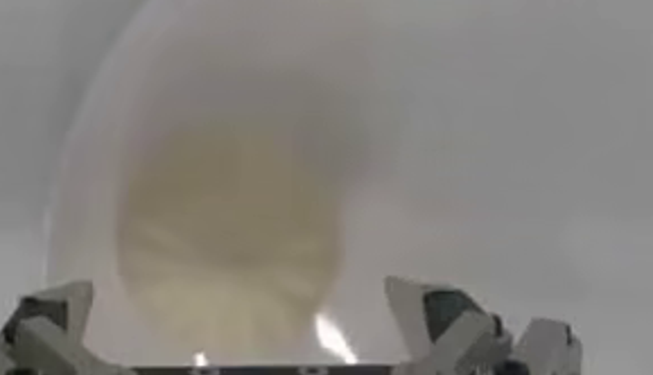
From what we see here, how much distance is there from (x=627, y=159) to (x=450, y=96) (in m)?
0.07

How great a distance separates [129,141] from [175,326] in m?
0.07

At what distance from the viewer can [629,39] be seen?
28.7 centimetres

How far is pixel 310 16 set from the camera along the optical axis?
0.27 meters

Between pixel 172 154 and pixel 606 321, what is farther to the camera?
pixel 606 321

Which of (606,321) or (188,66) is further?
(606,321)

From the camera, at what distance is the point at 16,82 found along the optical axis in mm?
272

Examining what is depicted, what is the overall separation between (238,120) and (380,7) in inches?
2.58

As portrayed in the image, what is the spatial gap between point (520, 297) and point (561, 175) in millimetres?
49

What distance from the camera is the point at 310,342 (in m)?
0.29

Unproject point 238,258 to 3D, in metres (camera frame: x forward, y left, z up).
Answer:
(0.280, 0.034, -0.026)

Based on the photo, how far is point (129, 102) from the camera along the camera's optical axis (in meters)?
0.26

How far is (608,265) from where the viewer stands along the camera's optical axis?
0.993ft

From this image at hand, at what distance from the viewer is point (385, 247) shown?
29.3cm

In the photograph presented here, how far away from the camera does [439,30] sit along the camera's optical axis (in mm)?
277

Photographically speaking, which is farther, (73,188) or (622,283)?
(622,283)

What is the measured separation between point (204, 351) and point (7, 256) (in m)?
0.09

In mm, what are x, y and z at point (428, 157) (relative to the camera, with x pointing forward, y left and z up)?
(289, -37, 12)

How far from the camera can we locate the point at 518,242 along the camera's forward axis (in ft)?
0.98

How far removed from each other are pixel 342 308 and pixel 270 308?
2.8 cm

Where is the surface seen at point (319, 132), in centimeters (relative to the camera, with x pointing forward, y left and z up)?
(28.0, 0.4, 2.1)
